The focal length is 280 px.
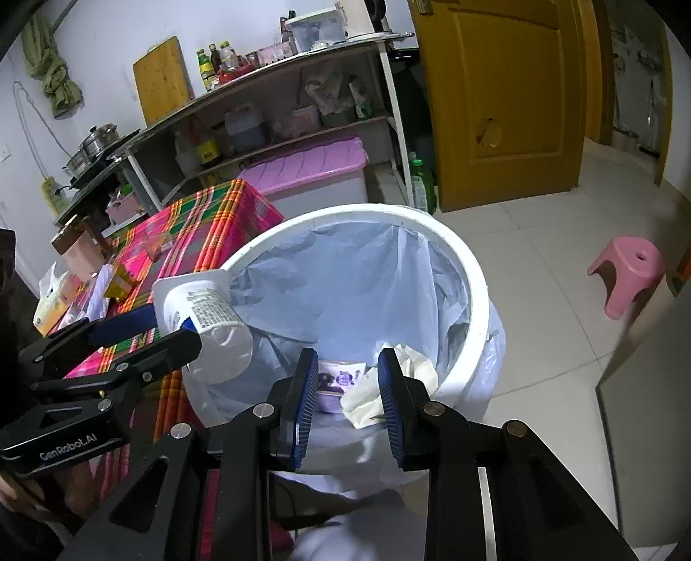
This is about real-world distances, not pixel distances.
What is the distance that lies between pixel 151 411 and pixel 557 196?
156.0cm

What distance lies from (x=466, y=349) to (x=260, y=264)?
0.718 feet

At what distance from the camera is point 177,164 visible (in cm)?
109.8

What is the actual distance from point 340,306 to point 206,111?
1220 millimetres

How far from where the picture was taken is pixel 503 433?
0.199ft

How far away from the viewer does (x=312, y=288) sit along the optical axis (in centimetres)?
31.5

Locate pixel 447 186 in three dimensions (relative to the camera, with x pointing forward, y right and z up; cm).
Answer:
(98.9, 39.6, 36.8)

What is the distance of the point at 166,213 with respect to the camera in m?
0.46

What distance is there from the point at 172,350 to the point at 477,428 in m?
0.14

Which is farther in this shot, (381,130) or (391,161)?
(391,161)

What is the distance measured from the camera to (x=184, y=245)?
0.34 m

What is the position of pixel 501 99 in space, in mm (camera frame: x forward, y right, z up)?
(736, 569, 670)

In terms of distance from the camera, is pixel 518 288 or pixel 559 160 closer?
pixel 518 288

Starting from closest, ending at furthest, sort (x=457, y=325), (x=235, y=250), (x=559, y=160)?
1. (x=457, y=325)
2. (x=235, y=250)
3. (x=559, y=160)

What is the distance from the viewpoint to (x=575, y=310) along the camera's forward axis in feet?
2.11

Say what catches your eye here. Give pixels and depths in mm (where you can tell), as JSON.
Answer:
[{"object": "crumpled white paper bag", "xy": [415, 373]}, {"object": "pink stool", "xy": [629, 274]}, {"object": "pink-lidded storage box", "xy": [312, 175], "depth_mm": 861}]

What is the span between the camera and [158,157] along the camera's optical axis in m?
0.96

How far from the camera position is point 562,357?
567 mm
